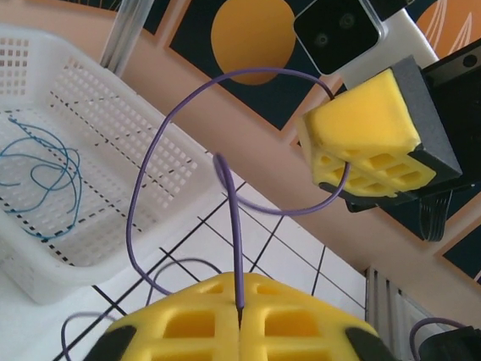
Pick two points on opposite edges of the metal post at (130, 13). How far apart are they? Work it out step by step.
Actual size ≈ 5.8 cm
Edges: (119, 9), (146, 19)
Size in the image = √((146 - 119)² + (19 - 9)²) = 29 px
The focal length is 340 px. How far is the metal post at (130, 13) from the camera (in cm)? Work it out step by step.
Distance = focal length · actual size / size in the image = 340 · 5.8 / 29 = 68.0 cm
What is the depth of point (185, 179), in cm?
45.1
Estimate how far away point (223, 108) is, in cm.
72.2
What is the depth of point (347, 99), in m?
0.129
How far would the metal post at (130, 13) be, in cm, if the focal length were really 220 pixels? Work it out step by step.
Distance = focal length · actual size / size in the image = 220 · 5.8 / 29 = 44.0 cm
